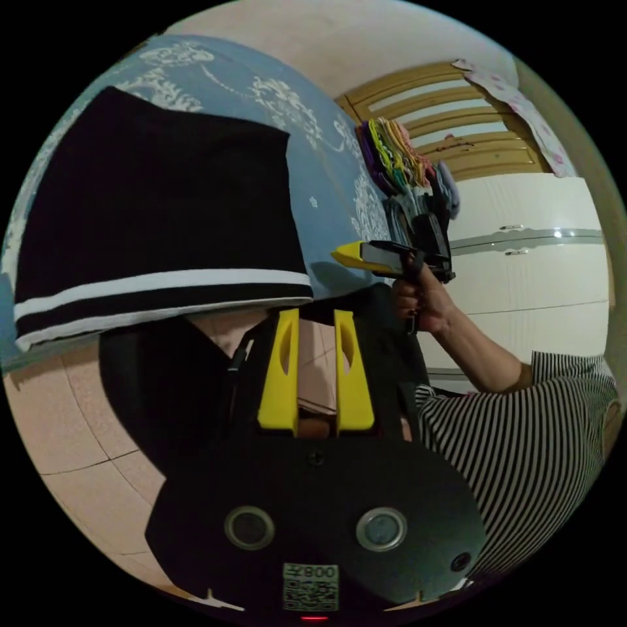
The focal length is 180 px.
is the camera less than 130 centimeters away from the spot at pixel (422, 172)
yes
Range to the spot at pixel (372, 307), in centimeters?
approximately 57.6 centimeters
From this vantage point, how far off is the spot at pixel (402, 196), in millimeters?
approximately 761 millimeters
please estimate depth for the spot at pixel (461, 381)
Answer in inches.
approximately 67.3 inches
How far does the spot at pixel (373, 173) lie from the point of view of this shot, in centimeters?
approximately 75.6 centimeters
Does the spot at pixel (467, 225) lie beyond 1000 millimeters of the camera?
yes
